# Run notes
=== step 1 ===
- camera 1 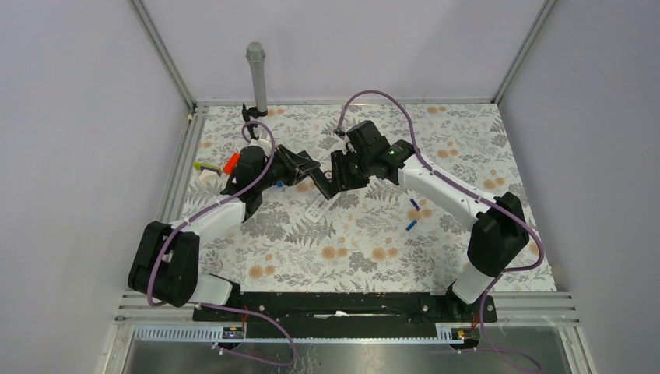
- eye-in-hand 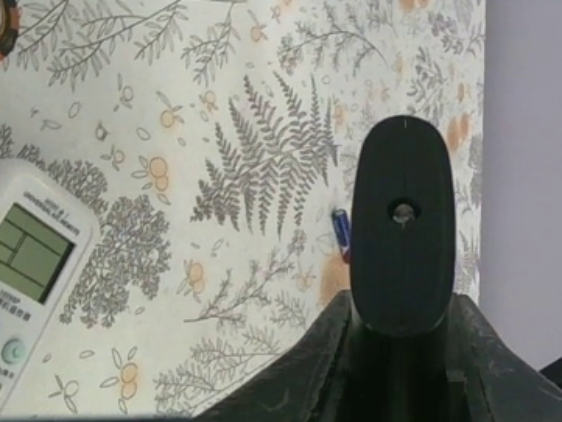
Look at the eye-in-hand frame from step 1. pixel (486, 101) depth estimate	80.3 centimeters
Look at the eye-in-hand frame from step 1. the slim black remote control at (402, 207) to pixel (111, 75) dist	23.7 centimeters
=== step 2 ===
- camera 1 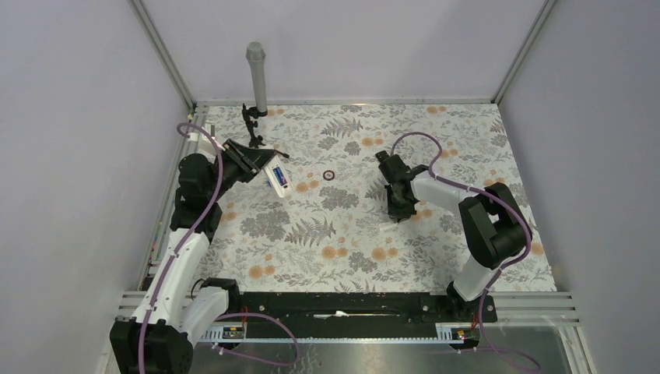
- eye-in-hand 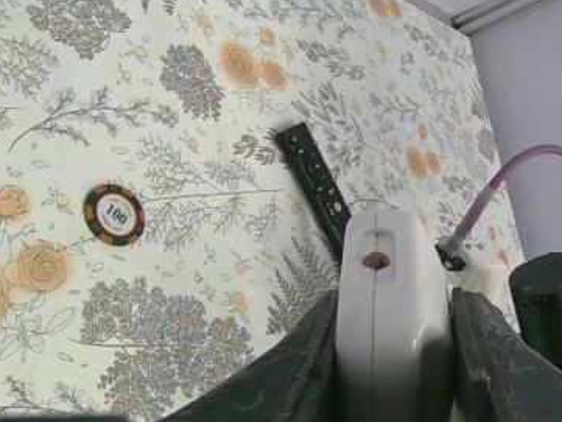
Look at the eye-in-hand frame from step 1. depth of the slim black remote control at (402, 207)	9.6 centimeters
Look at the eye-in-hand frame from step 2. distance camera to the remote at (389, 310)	11.0 centimeters
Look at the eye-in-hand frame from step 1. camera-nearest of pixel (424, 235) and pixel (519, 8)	pixel (424, 235)
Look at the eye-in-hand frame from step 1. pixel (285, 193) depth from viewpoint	42.8 centimeters
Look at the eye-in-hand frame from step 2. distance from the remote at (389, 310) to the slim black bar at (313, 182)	47.5 centimeters
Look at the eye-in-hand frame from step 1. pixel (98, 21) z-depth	30.2 centimeters
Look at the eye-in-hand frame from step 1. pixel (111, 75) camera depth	30.8 centimeters
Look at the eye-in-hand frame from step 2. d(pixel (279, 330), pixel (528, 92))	62.0 centimeters
